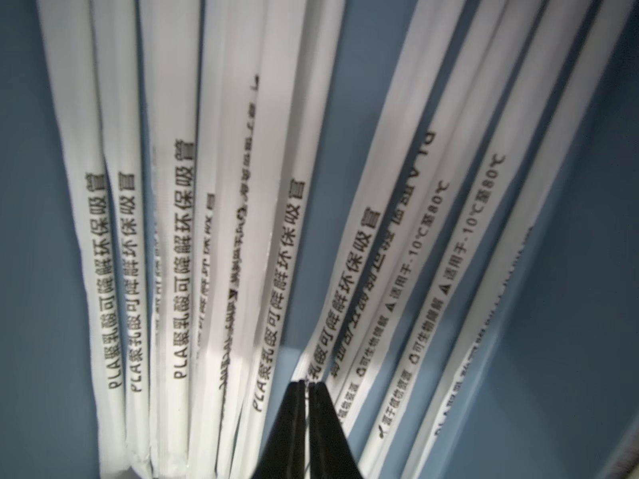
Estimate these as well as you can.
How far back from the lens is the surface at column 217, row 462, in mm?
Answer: It's 123 mm away.
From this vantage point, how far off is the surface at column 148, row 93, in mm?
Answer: It's roughly 79 mm from the lens.
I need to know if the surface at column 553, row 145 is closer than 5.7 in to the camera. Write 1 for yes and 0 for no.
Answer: 1
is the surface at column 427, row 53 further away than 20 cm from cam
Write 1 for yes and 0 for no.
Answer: 0
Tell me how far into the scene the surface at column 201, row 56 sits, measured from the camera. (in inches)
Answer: 3.1 in or so.
